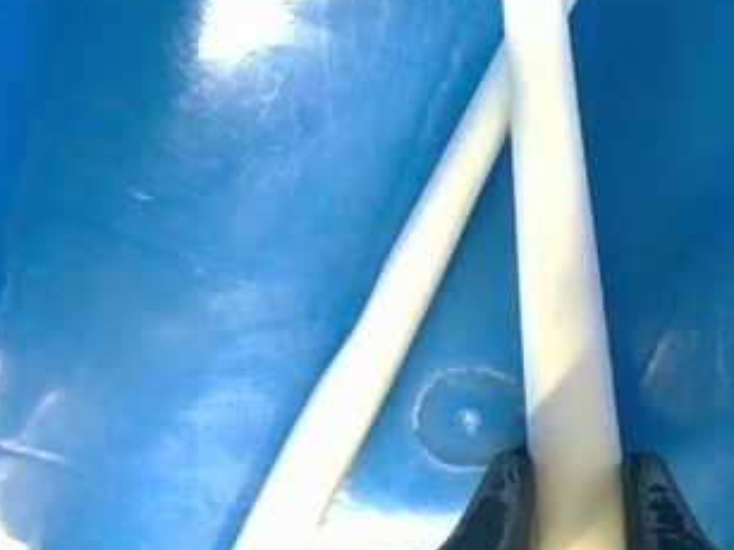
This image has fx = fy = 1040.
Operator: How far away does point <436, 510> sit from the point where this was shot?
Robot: Approx. 15.0 cm
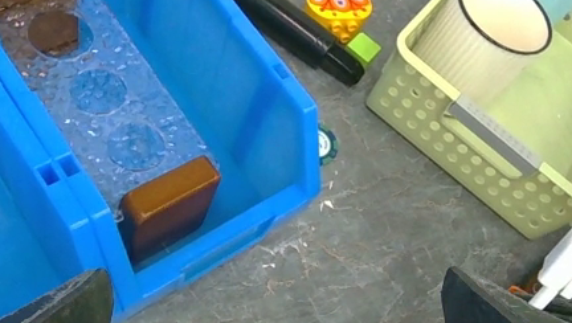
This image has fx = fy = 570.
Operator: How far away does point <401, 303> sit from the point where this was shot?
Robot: Approx. 42.8 cm
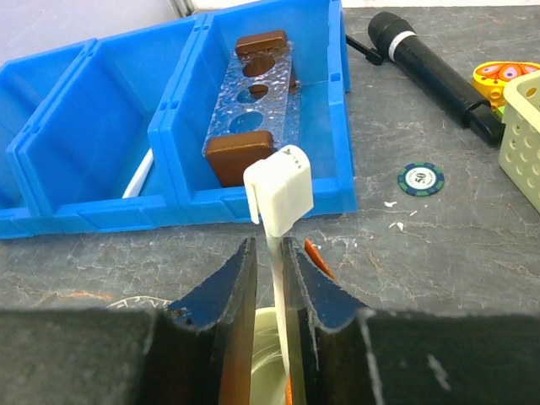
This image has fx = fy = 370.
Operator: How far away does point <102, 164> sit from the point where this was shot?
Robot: Approx. 43.3 cm
